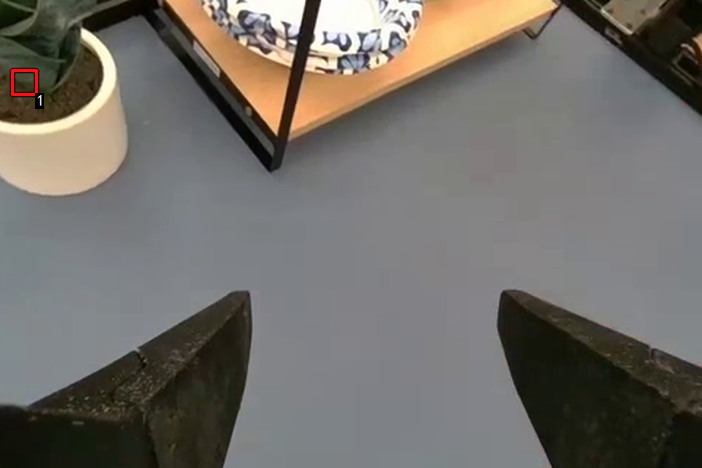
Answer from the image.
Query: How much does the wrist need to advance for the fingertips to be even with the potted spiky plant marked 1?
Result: about 191 mm
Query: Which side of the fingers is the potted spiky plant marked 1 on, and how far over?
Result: left by 193 mm
